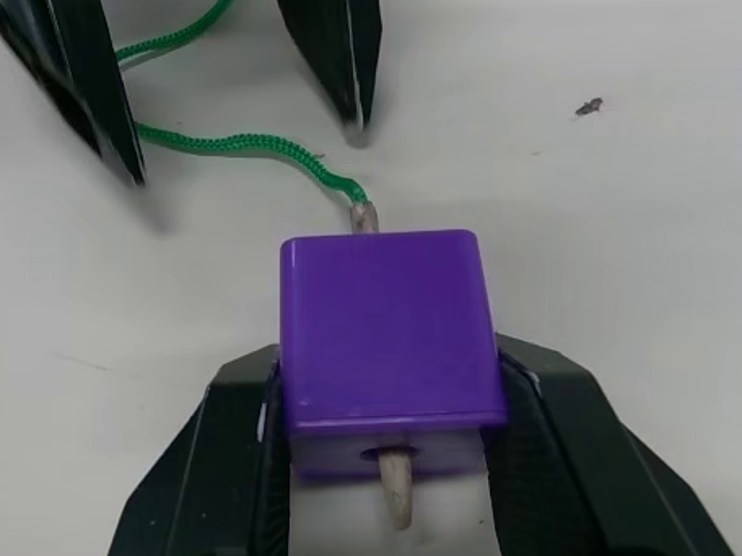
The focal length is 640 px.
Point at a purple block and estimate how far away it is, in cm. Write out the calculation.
Position in the image: (389, 343)
Endpoints: (383, 233), (398, 448)
Apparent span = sqrt((398 - 383)^2 + (448 - 233)^2) = 216 px
Real span ≈ 3.1 cm
Depth = focal length * real span / apparent span = 640 * 3.1 / 216 = 9.2 cm
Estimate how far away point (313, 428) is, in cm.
8.1
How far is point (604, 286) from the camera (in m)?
0.121
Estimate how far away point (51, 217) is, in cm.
13.0
